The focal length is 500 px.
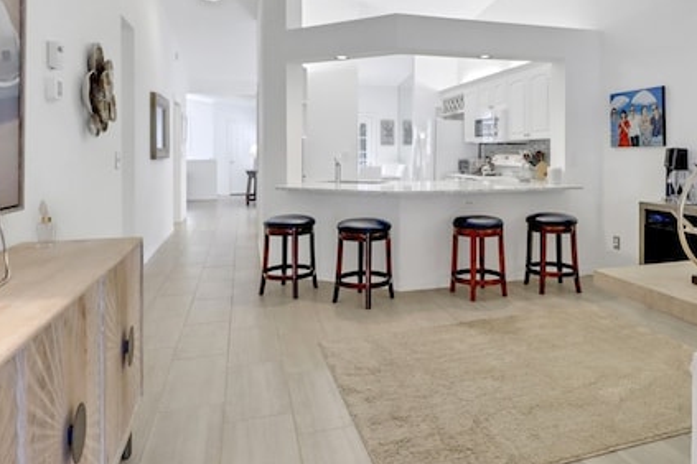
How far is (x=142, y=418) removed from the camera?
245 cm

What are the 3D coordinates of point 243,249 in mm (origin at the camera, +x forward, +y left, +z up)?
(6547, 1296, -193)

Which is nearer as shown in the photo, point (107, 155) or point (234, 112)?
point (107, 155)

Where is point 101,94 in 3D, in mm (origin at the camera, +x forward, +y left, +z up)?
(2694, 1264, 724)

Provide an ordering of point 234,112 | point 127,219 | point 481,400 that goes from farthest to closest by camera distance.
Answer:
point 234,112 → point 127,219 → point 481,400

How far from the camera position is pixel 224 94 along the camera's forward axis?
10795 mm

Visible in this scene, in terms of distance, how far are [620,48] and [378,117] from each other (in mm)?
7051

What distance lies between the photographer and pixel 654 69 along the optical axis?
3913 mm

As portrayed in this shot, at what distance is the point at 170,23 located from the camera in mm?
7332

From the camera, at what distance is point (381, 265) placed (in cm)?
449

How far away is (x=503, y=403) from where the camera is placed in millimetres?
2373

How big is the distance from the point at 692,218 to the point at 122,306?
12.3 feet

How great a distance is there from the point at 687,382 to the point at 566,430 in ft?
2.91

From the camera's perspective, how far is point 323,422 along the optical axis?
2.34 metres

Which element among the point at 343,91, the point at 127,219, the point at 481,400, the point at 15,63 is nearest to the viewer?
the point at 15,63

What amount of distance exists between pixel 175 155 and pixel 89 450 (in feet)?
25.3

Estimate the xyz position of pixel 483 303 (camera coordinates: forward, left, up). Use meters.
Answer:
(3.97, -1.10, -0.57)

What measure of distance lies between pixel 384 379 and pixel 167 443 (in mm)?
1042

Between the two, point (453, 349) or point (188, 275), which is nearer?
point (453, 349)

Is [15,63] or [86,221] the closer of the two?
[15,63]

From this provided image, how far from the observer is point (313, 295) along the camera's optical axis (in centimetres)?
432

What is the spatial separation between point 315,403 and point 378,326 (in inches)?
43.8

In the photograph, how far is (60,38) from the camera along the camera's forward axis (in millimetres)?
2250
